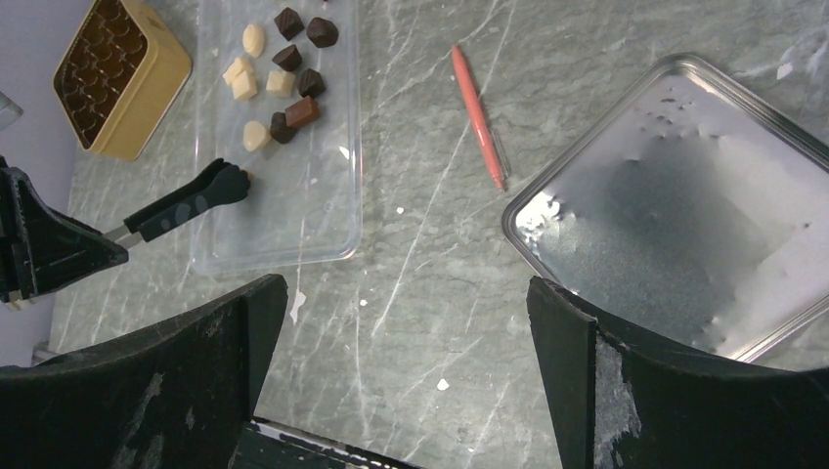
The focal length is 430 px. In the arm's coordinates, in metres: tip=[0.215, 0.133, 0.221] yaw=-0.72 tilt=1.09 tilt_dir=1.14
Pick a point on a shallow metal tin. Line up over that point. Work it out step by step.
Shallow metal tin: at (669, 219)
Where the gripper would land: (542, 290)
Gap right in the picture: about 0.090 m
Gap up in the picture: about 0.050 m
Picture right, in the arm's axes = (cos(yaw), sin(yaw)) = (cos(-0.72), sin(-0.72)) = (0.752, -0.659)
Picture up, in the arm's axes = (-sin(yaw), cos(yaw)) = (0.659, 0.752)
Move = gap right * picture right + gap up * picture up = 0.090 * (0.752, -0.659) + 0.050 * (0.659, 0.752) = (0.101, -0.022) m
New position = tip + move = (0.215, 0.133) + (0.101, -0.022) = (0.316, 0.111) m
Length of the move = sqrt(0.101^2 + (-0.022)^2) = 0.103 m
Lined up before the move (within 0.02 m)? 0.103 >= 0.02, so no
